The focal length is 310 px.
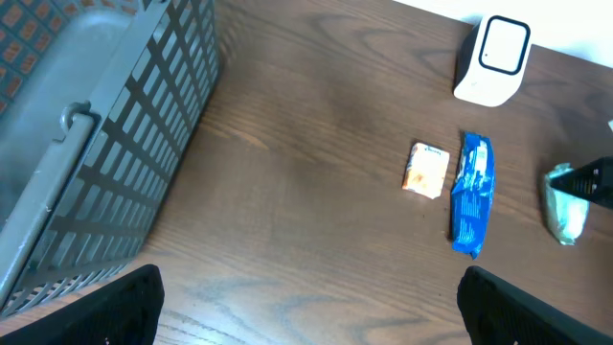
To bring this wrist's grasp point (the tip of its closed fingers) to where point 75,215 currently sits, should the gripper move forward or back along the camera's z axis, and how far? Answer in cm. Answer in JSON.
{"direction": "forward", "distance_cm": 12.1}

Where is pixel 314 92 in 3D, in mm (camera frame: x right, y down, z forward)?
(10, -132, 514)

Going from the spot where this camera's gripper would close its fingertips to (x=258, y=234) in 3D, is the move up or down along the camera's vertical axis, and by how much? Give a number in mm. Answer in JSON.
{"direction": "down", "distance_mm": 54}

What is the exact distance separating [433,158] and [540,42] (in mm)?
356

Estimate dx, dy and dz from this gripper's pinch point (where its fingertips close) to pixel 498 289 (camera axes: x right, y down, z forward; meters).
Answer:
(0.049, -0.004, -0.018)

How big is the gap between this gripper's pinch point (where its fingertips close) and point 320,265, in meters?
0.362

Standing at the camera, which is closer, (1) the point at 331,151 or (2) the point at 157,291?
(2) the point at 157,291

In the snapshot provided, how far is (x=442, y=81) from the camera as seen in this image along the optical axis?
54.6cm

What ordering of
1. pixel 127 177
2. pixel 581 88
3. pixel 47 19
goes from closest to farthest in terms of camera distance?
pixel 127 177
pixel 47 19
pixel 581 88

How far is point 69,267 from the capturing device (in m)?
0.236

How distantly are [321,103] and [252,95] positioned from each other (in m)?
0.112

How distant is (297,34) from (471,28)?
33.4cm

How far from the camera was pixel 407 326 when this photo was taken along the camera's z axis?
1.423 feet

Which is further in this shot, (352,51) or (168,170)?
(352,51)

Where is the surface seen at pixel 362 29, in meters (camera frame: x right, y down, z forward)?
(0.097, -0.258, 0.556)

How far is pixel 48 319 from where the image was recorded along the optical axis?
0.063m

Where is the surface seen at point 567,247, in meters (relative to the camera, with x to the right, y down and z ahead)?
(0.412, 0.119, 0.490)

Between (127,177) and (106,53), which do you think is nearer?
(127,177)

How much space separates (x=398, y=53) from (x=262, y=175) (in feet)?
1.072

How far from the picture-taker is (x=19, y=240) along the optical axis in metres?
0.156

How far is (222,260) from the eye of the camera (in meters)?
0.431

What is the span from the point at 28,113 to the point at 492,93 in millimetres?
708

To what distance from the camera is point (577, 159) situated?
1.753 ft

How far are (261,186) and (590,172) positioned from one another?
0.460 metres

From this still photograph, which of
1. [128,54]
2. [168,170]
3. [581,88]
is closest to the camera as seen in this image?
[128,54]

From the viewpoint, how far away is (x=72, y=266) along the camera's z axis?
0.784 ft

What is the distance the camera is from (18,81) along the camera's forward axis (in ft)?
1.413
